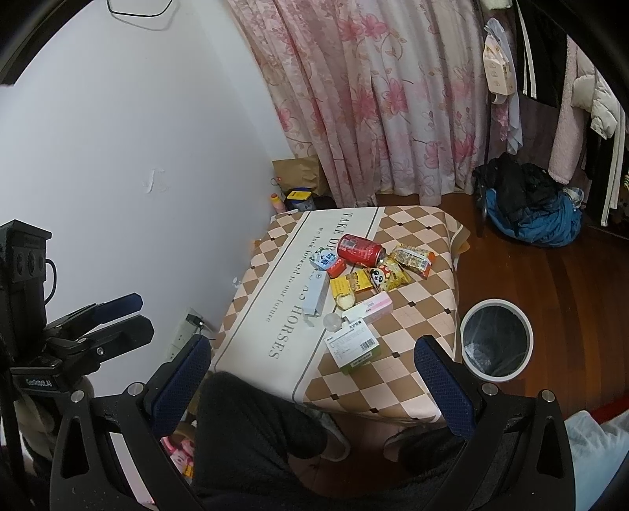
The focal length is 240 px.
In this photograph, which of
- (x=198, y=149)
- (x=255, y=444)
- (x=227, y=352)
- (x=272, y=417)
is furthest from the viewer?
(x=198, y=149)

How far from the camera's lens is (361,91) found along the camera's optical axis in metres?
0.86

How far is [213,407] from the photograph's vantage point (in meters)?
0.39

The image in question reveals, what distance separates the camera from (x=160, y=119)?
675 millimetres

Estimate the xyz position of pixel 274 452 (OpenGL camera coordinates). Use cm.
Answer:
(-7.3, -35.6, -36.0)

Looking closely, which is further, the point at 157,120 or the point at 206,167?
the point at 206,167

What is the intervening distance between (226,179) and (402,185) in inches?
38.64

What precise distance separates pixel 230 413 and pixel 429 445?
450mm

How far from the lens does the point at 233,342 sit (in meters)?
0.58

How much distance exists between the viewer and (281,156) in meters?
1.38

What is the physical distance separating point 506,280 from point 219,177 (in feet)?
4.62

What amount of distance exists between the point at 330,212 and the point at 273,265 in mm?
254

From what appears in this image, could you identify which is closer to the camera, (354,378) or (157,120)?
(354,378)

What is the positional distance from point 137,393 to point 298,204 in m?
1.38

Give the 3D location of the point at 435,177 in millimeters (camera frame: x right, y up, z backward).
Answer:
(653, 472, -1105)

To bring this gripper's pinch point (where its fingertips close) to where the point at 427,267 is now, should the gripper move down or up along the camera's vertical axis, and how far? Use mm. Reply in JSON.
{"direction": "up", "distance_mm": 35}

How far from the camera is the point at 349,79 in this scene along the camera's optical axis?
0.80m

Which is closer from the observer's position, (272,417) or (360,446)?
(272,417)

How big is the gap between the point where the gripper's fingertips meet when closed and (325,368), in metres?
0.38

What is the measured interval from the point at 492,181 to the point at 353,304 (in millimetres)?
1059

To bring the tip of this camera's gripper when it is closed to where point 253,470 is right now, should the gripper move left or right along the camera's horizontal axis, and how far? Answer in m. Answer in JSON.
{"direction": "left", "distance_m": 0.104}

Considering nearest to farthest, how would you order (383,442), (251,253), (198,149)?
(383,442) → (198,149) → (251,253)

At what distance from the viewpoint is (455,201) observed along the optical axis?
47.88 inches

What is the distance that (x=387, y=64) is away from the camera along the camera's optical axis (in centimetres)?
77.8

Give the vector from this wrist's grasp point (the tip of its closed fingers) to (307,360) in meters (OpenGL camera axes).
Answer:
(-0.012, -0.162, -0.361)

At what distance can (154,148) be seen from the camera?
0.69 metres

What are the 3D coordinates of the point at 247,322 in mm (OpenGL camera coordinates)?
(-170, -145, -604)
